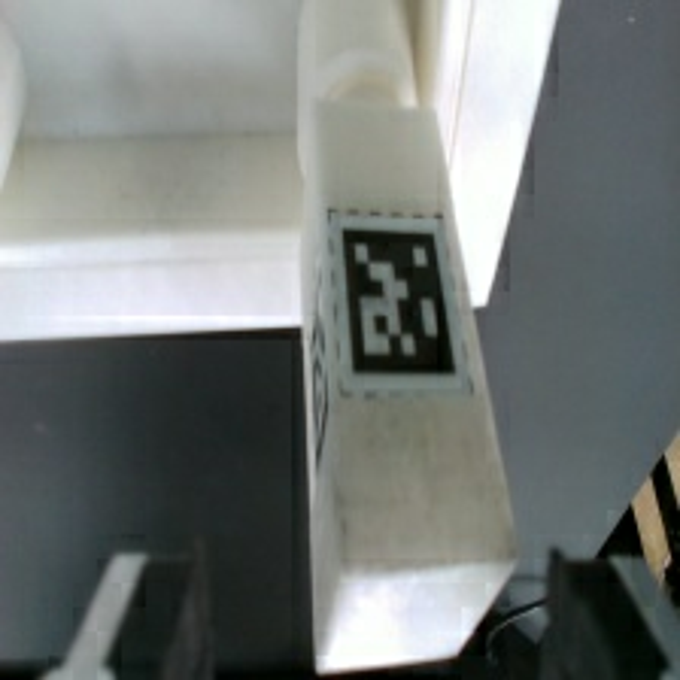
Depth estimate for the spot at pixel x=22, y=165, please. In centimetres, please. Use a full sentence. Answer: Relative to the camera, the spot at pixel x=22, y=165 sits at a depth of 14.7 cm.
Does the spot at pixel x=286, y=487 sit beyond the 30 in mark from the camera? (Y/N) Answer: N
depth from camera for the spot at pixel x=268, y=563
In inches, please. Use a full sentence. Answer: The camera is separated from the spot at pixel x=268, y=563 by 13.1 in.
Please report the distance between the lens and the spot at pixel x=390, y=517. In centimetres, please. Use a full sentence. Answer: The z-distance from the camera to the spot at pixel x=390, y=517 is 7.5 cm.
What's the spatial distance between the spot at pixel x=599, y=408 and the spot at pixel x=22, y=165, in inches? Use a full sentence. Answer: The distance separating the spot at pixel x=599, y=408 and the spot at pixel x=22, y=165 is roughly 10.4 in.
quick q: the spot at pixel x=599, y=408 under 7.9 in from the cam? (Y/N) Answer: N
